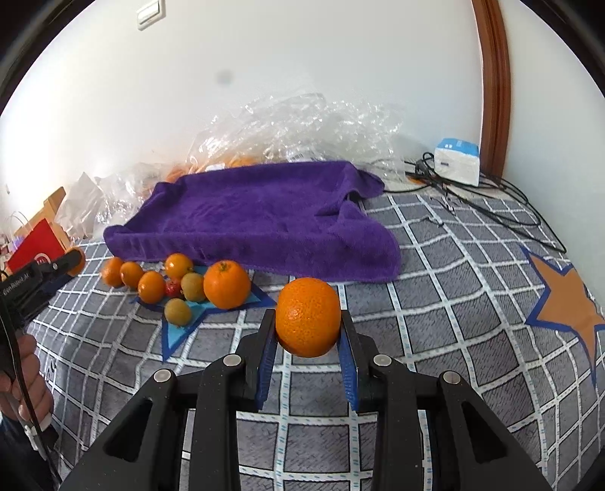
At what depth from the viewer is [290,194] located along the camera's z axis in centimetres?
33.8

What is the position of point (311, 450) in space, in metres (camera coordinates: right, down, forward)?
(0.002, 0.111, 0.101)

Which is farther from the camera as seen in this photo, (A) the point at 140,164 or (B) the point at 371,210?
(A) the point at 140,164

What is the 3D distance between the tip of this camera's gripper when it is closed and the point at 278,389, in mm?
54

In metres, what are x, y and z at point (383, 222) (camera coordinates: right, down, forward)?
(0.091, -0.041, 0.265)

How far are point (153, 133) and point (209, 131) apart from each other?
21.6 centimetres

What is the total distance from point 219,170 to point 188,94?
0.256 meters

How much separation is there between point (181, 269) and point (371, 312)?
18.6 cm

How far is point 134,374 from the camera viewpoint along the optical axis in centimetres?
13.9

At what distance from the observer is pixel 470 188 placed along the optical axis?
0.323 metres

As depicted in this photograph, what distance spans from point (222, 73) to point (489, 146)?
64.9 centimetres

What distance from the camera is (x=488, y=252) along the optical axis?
0.653ft

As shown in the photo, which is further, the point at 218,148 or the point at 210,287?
the point at 218,148

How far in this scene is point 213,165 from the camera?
426 mm

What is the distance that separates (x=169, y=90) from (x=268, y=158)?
35.0 cm

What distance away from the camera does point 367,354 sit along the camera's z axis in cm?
8.0

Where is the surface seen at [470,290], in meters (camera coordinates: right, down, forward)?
(0.140, 0.028, 0.164)

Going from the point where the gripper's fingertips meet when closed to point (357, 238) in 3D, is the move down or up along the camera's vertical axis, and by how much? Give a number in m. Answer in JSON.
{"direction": "up", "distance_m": 0.052}

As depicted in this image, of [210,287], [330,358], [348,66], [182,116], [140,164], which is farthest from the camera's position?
[182,116]

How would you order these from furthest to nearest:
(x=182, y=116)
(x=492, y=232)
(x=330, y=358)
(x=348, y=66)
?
(x=182, y=116), (x=348, y=66), (x=492, y=232), (x=330, y=358)

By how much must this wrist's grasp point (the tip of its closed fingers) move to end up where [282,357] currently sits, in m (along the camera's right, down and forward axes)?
(-0.019, 0.034, 0.025)

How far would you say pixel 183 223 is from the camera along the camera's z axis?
0.314 m

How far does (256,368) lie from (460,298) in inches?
6.73

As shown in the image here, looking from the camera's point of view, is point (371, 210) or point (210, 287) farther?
point (371, 210)

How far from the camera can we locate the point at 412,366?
13.4 cm

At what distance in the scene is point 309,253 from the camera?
0.654 ft

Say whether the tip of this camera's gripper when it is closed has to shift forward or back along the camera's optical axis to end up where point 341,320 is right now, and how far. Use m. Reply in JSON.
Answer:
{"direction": "back", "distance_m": 0.027}
